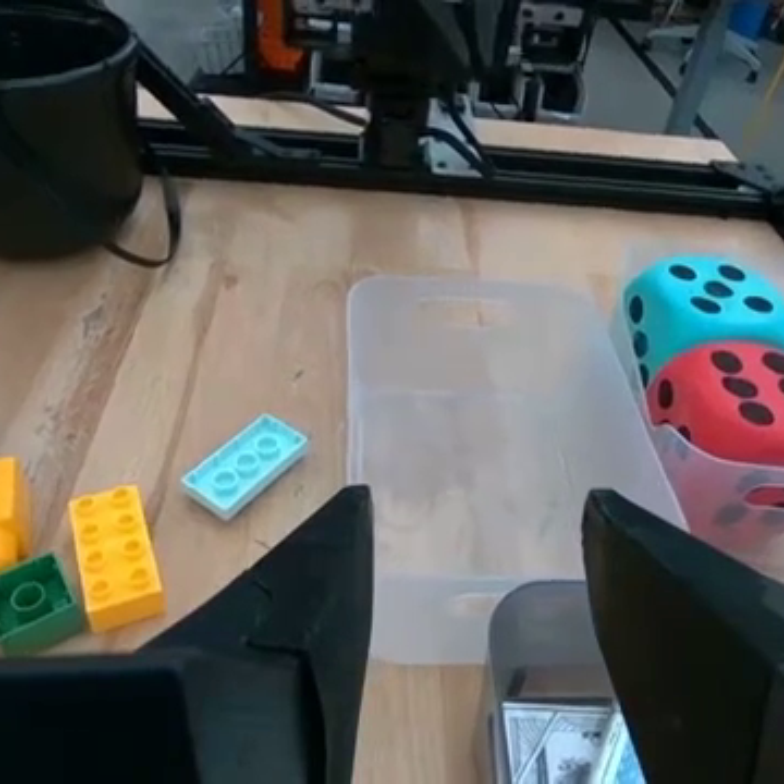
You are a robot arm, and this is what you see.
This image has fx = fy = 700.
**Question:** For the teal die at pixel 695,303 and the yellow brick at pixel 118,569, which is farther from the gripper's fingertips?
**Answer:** The teal die

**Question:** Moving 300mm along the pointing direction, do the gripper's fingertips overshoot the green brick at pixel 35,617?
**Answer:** Yep

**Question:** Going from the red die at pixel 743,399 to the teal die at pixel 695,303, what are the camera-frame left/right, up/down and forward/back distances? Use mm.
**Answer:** 0mm left, then 55mm up, then 58mm forward

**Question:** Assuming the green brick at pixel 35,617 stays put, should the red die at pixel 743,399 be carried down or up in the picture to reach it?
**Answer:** Down

